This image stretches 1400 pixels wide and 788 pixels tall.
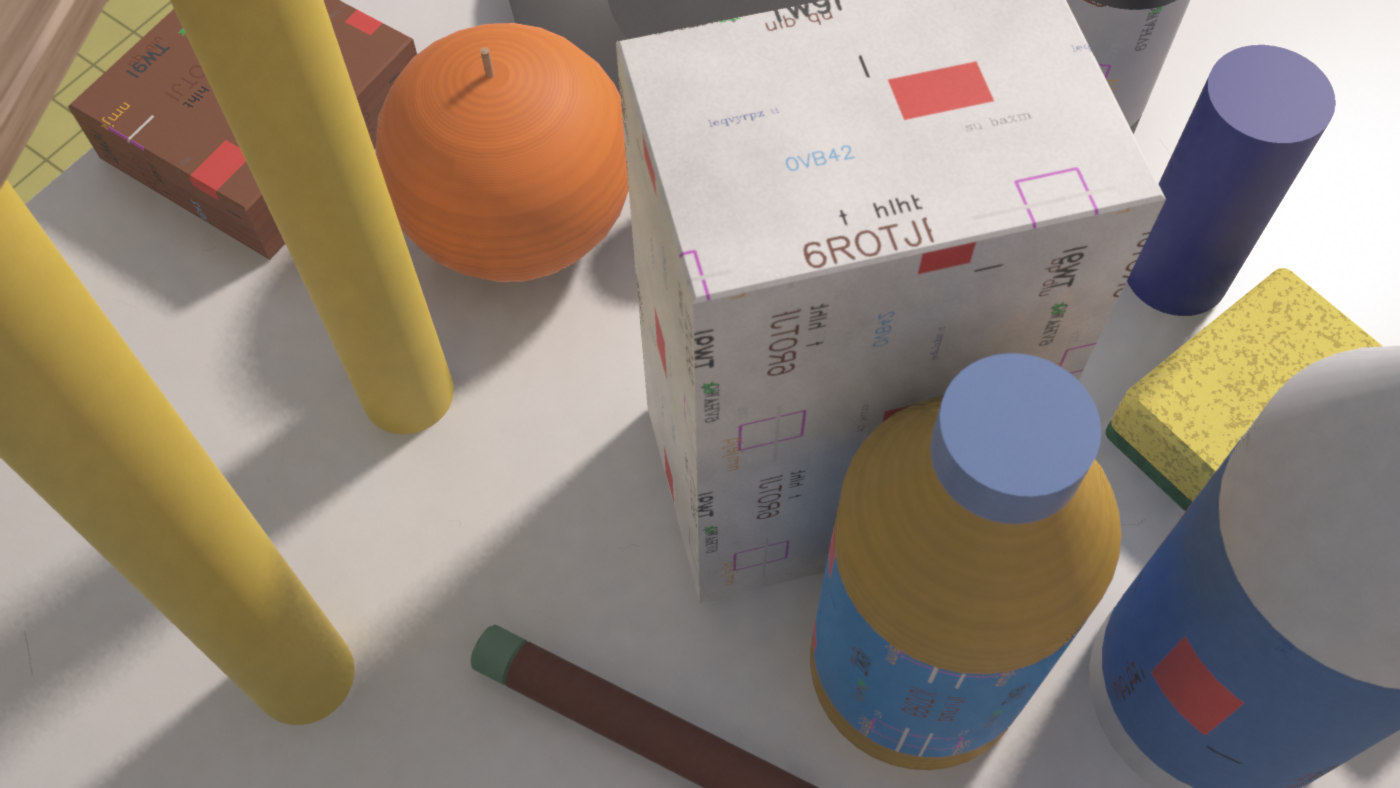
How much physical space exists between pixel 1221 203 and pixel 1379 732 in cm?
15.6

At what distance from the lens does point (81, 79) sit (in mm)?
1496

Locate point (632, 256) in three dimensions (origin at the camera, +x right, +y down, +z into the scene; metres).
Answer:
(-0.022, -0.045, 0.459)

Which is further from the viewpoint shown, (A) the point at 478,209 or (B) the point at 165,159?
(B) the point at 165,159

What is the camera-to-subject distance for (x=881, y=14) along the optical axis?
0.291 m

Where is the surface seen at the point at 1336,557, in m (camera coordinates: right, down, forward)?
(0.117, 0.030, 0.259)

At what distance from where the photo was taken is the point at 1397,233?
46.2 centimetres

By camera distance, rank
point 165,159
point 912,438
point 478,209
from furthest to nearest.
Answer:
point 165,159 > point 478,209 > point 912,438

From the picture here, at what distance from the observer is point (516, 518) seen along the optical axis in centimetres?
41.6

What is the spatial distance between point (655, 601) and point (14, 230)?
0.234m

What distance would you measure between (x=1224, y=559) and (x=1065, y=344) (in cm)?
5.8

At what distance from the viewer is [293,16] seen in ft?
0.913

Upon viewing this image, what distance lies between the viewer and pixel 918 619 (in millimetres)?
290

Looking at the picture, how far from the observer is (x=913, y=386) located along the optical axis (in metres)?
0.314

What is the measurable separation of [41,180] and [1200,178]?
1.327 meters

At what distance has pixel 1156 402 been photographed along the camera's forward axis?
404 millimetres

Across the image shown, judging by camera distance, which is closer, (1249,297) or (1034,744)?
(1034,744)
